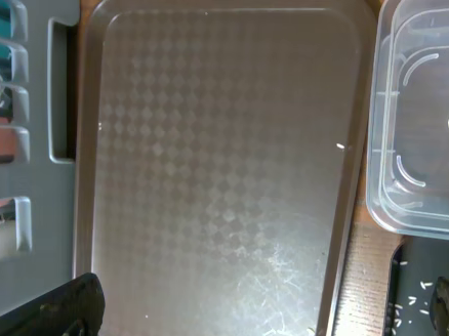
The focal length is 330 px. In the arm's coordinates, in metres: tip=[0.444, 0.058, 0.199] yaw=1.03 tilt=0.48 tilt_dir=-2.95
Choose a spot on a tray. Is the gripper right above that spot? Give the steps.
Tray: at (222, 112)
Spot straight below the gripper: (341, 206)
Gap right in the picture ≈ -0.112 m
Gap up in the picture ≈ 0.085 m
Picture right, in the arm's axes = (cos(yaw), sin(yaw)) = (cos(1.03), sin(1.03)) = (0.515, 0.857)
Picture up, in the arm's axes = (-sin(yaw), cos(yaw)) = (-0.857, 0.515)
Move = gap right × picture right + gap up × picture up = -0.112 × (0.515, 0.857) + 0.085 × (-0.857, 0.515) = (-0.131, -0.052) m
Target = tip + move = (0.444, 0.058) + (-0.131, -0.052) = (0.313, 0.006) m
Length of the move = √((-0.131)² + (-0.052)²) = 0.141 m
Lined up (within 0.02 m)? 0.141 ≥ 0.02, so no
